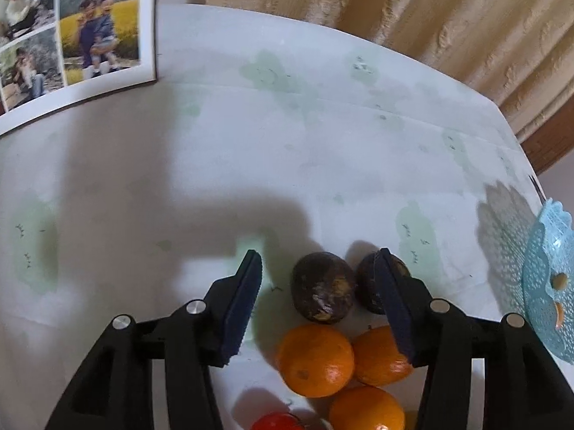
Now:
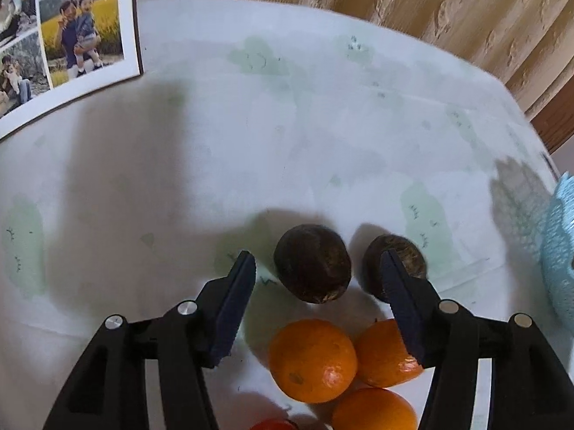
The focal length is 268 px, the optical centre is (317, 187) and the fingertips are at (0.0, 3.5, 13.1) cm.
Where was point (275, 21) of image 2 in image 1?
[287, 36]
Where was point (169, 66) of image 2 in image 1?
[183, 74]
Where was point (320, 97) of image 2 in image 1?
[327, 116]
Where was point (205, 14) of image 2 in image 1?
[219, 24]
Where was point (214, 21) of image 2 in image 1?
[229, 31]
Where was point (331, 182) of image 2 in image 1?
[335, 200]
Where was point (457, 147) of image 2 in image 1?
[450, 170]
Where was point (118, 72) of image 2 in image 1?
[134, 76]
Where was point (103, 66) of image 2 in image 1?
[119, 69]
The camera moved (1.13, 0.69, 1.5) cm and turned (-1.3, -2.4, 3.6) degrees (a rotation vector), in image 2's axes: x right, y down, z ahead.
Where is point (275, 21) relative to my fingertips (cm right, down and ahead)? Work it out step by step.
Same point in image 1: (287, 36)
Lens distortion: too large to triangulate
Depth by eye ≈ 24.0 cm
Right of the camera ≈ -4.5 cm
Down from the camera ≈ -17.5 cm
Offset = (right, down, depth) − fingertips = (-4.5, -17.5, 24.0) − (0.0, 3.5, 13.1) = (-4.5, -21.0, 10.9) cm
Would closing now pinch that exact spot? no
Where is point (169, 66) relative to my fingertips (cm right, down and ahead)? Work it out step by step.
Same point in image 1: (183, 74)
Lens distortion: too large to triangulate
Depth by eye ≈ 18.3 cm
Right of the camera ≈ -12.5 cm
Down from the camera ≈ -10.2 cm
Offset = (right, down, depth) − fingertips = (-12.5, -10.2, 18.3) − (0.0, 3.5, 13.1) = (-12.5, -13.7, 5.2) cm
Would closing now pinch that exact spot? no
